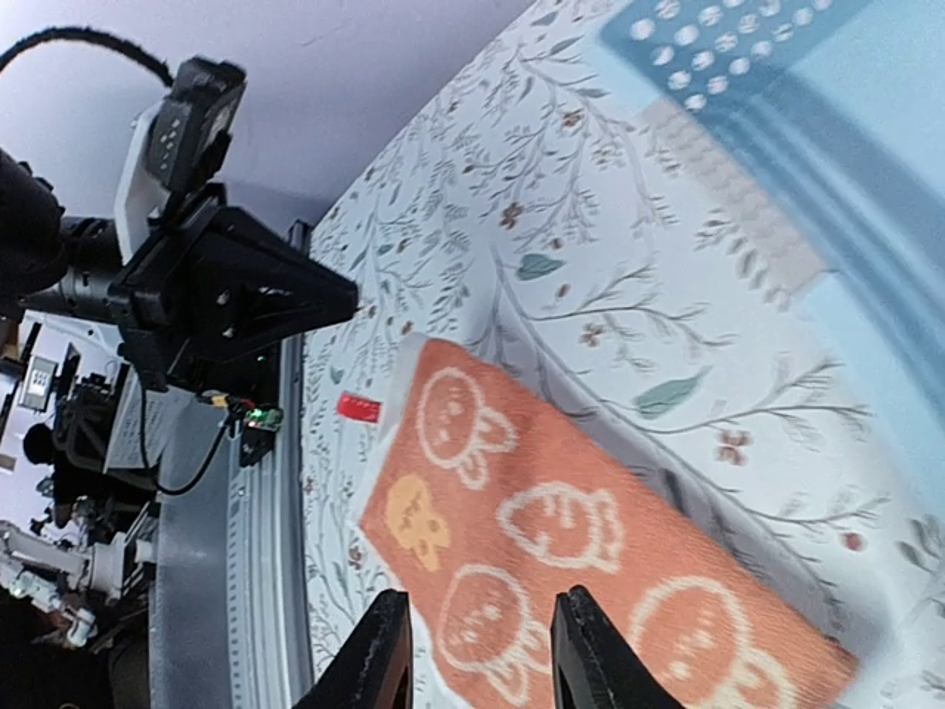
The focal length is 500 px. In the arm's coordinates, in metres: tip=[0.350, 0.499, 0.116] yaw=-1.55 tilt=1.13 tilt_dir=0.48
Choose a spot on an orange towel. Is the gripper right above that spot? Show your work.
Orange towel: pixel (496, 508)
Going straight down, the gripper lands at: (668, 592)
Gap right in the image ≈ -0.078 m
Gap up in the image ≈ 0.045 m
Image right, in the arm's axes = (cos(yaw), sin(yaw)) = (cos(-1.55), sin(-1.55)) = (0.021, -1.000)
Image up, in the arm's axes = (-sin(yaw), cos(yaw)) = (1.000, 0.021)
Move = gap right × image right + gap up × image up = -0.078 × (0.021, -1.000) + 0.045 × (1.000, 0.021) = (0.043, 0.079) m
Target = tip + move = (0.350, 0.499) + (0.043, 0.079) = (0.393, 0.578) m
Distance to move = √(0.043² + 0.079²) = 0.090 m
Lined up (within 0.02 m)? 0.090 ≥ 0.02, so no
